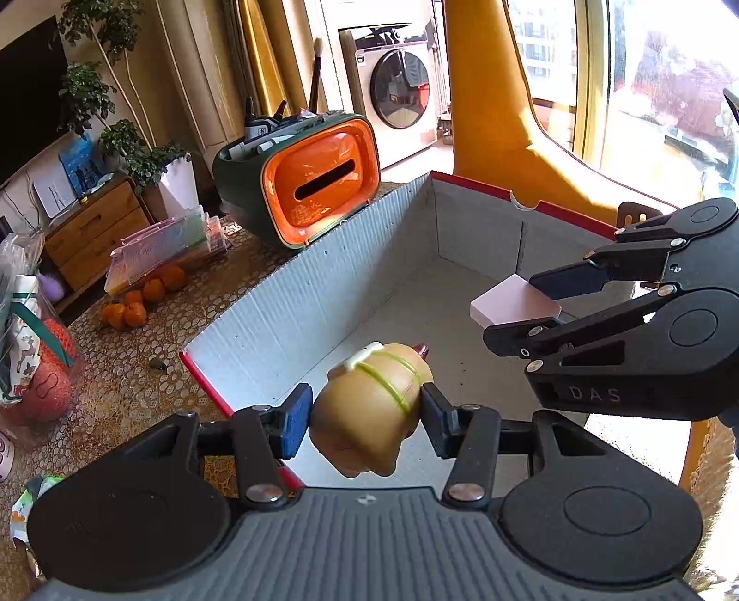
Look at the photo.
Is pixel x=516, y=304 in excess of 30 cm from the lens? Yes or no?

No.

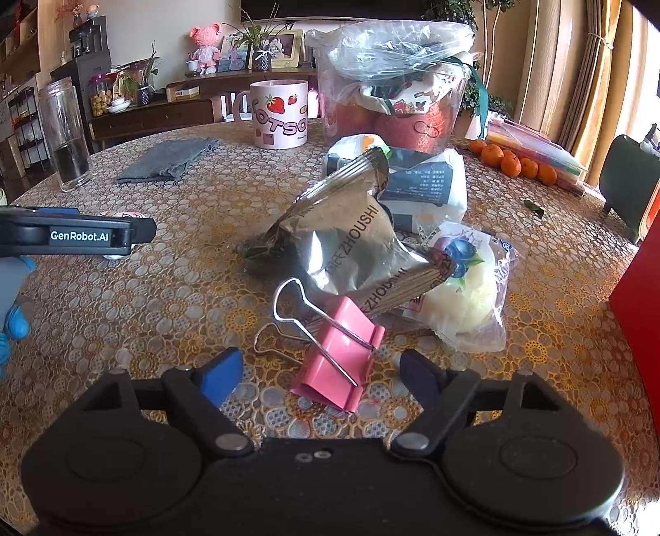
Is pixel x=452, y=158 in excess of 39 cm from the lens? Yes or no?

No.

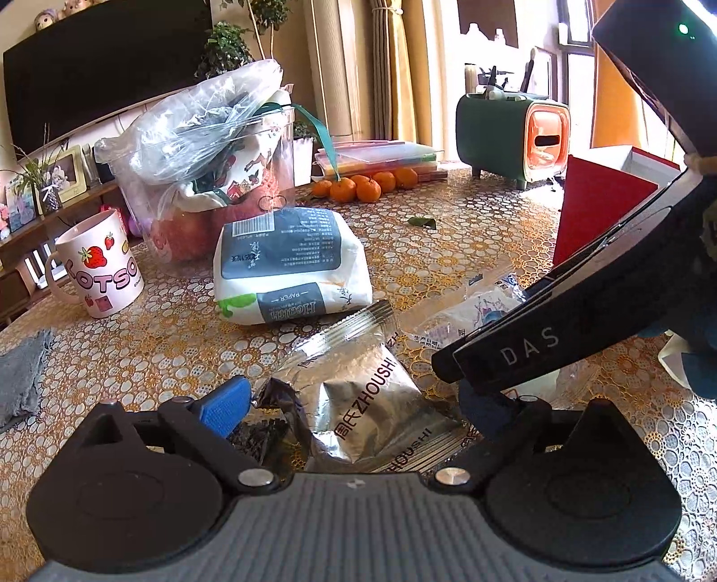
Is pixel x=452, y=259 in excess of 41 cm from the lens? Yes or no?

No.

